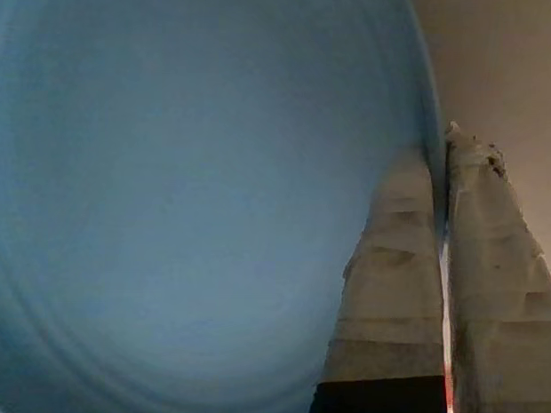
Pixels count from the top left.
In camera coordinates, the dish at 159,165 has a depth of 0.18 m.
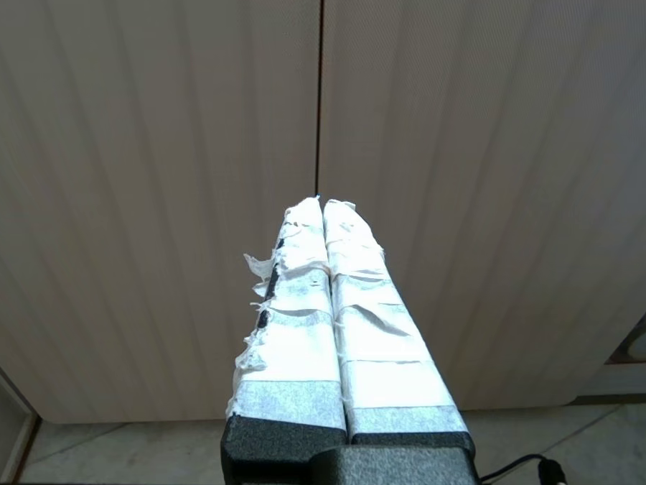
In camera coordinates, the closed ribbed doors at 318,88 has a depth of 0.35 m.
